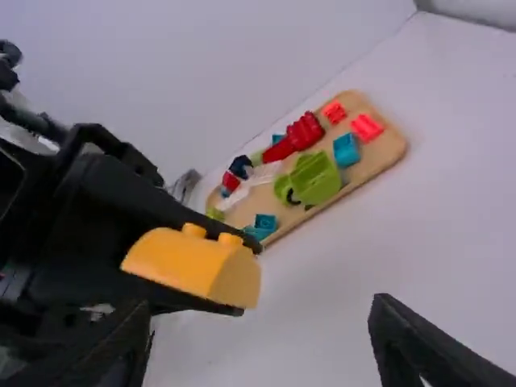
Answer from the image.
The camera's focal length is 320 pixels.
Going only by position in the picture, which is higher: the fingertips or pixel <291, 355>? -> The fingertips
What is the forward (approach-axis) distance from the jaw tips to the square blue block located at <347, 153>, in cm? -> 36.8
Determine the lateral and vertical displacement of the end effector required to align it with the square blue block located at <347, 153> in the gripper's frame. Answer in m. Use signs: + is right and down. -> 0.125, 0.070
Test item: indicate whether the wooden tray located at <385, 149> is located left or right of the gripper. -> right
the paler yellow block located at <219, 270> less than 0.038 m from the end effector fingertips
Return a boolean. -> True
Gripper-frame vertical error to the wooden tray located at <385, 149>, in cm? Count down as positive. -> 5.8
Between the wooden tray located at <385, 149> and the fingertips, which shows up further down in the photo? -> The fingertips
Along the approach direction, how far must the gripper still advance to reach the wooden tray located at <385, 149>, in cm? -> 34.9
